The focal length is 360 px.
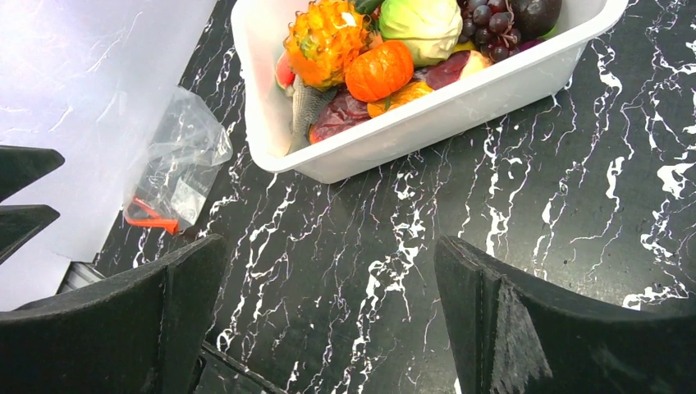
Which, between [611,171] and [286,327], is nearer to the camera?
[611,171]

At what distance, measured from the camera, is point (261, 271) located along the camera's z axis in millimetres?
562

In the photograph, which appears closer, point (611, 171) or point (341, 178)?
point (611, 171)

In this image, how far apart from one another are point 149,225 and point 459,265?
2.028 feet

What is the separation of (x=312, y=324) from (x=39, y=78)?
2.048ft

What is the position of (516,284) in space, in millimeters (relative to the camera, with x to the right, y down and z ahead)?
(42, 21, 89)

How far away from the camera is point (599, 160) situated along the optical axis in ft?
1.387

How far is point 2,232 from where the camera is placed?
237 mm

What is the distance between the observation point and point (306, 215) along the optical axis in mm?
559

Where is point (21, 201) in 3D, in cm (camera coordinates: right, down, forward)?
(-58.7, 0.2, 63.2)

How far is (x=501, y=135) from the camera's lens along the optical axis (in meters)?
0.477

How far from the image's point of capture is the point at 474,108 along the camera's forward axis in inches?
16.60

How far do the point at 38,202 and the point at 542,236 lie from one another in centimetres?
84.2

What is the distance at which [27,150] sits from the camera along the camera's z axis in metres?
0.304

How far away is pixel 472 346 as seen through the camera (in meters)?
0.107

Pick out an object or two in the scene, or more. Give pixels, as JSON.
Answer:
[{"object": "clear zip-top bag", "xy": [176, 165]}]

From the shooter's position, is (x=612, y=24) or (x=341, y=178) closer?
(x=612, y=24)

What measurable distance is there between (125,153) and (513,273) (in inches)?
33.77
